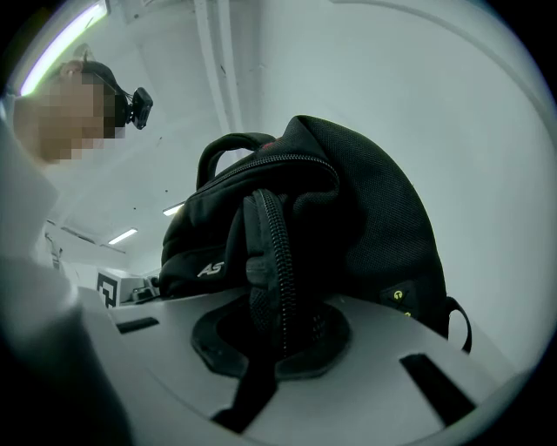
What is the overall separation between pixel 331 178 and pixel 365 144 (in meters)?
0.049

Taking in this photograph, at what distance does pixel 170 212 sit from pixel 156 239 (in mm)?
1585

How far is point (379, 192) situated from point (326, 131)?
0.223 feet

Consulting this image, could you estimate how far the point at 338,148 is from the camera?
0.312ft

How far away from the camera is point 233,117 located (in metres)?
1.256

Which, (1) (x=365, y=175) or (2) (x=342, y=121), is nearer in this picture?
(1) (x=365, y=175)

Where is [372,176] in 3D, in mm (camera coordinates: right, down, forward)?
(77, -36, 92)

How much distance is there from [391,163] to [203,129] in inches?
96.14

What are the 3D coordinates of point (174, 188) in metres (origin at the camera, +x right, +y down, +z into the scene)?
(-2.297, -0.702, 2.423)

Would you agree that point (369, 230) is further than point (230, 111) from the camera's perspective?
No

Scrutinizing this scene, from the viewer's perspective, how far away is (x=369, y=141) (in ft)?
0.302

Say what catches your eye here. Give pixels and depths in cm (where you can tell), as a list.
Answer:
- pale logo [211, 269]: 11.3 cm
- ribbed strap [271, 253]
- top carry handle [230, 143]

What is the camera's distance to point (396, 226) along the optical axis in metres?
0.086

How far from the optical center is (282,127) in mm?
1015

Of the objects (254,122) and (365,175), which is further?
(254,122)

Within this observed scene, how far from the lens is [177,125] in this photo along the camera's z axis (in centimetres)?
137.1

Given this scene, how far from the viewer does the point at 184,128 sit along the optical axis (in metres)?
1.485

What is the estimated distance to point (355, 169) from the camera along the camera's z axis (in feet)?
0.308
